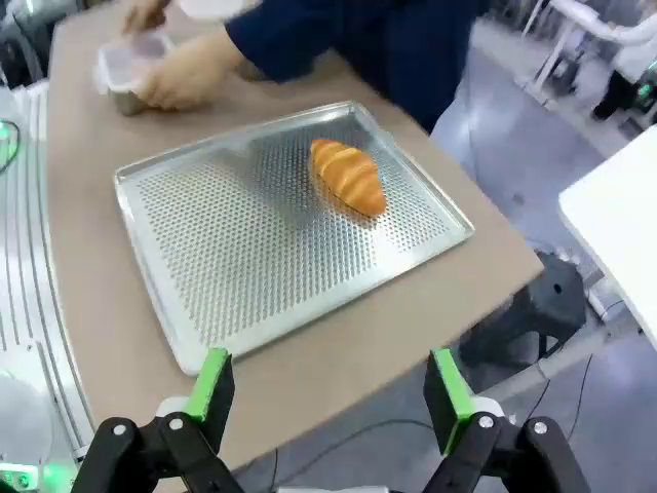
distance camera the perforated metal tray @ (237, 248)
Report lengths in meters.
0.423 m
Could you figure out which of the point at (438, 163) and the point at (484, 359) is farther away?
the point at (484, 359)
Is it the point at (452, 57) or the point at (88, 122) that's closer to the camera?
the point at (88, 122)
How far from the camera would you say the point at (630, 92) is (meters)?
2.288 m
